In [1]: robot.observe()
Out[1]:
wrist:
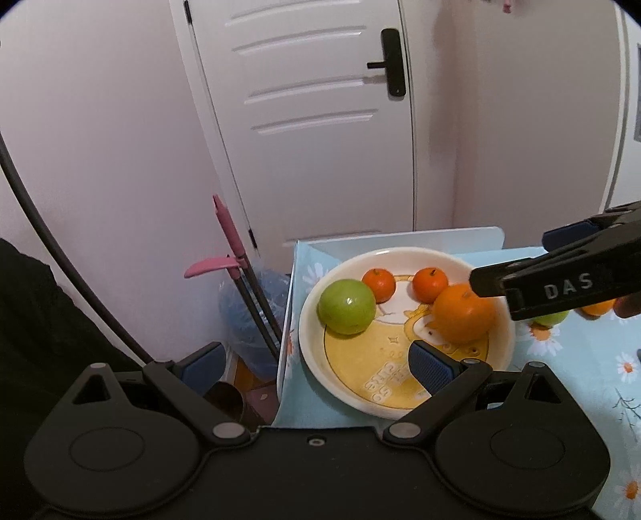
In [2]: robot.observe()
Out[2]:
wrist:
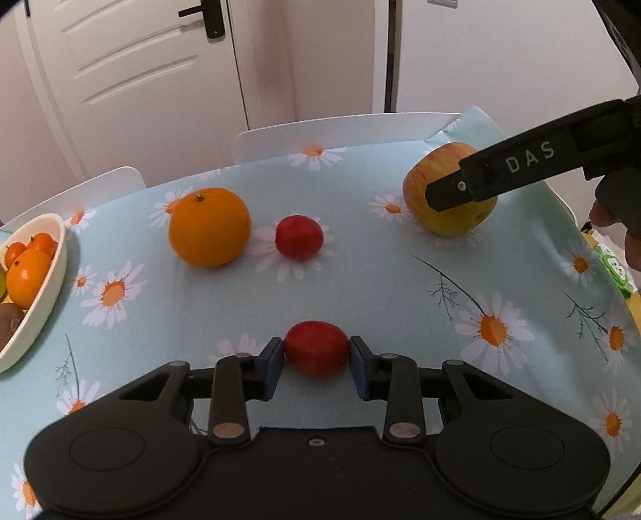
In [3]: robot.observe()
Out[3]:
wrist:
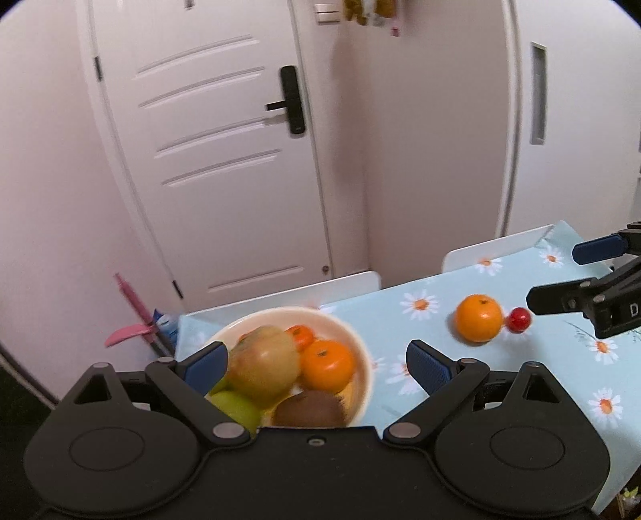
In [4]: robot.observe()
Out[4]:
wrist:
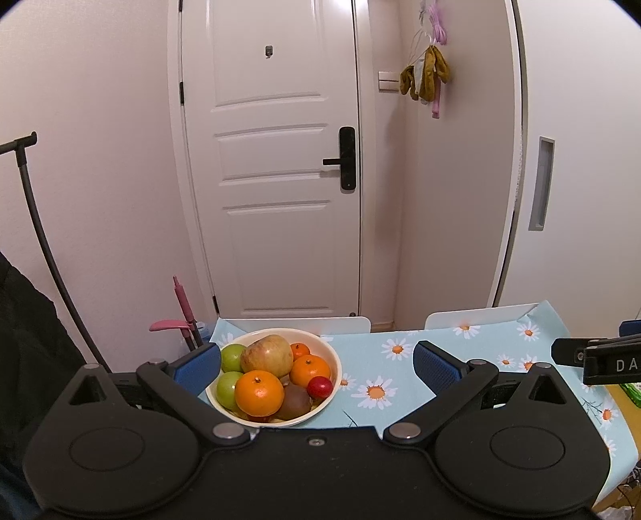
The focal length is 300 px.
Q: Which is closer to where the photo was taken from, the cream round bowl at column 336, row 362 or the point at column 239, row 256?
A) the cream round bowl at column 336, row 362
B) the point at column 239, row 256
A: A
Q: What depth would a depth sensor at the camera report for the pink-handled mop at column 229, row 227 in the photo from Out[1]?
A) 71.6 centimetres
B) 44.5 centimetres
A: B
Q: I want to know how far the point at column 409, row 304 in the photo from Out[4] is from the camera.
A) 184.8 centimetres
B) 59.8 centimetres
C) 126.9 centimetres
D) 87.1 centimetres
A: C
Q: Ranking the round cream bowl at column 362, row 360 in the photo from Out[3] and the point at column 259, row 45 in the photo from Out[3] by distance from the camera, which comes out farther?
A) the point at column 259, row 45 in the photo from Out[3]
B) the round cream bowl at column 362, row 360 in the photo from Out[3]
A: A
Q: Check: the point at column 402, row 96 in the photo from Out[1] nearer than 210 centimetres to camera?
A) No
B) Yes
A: B
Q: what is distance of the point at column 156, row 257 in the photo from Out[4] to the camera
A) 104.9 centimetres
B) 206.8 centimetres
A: A
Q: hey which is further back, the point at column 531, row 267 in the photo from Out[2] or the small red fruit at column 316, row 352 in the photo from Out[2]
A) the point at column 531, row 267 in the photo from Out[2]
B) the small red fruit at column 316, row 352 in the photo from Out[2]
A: A
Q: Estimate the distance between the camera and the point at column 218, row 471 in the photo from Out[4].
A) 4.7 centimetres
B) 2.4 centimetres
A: A
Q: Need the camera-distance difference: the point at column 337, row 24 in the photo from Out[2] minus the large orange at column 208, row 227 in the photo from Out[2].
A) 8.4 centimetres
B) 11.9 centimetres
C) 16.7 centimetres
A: C
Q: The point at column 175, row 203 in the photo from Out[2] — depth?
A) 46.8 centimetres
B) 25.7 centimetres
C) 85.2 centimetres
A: B
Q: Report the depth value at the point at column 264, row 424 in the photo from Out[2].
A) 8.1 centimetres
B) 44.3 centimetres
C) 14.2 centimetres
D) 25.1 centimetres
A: C
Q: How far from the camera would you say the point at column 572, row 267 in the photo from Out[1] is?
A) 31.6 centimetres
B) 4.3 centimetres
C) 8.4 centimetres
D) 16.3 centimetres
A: C
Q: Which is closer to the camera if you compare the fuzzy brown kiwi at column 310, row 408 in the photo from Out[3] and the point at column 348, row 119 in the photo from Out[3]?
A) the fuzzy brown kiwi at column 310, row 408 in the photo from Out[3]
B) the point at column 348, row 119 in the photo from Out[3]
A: A
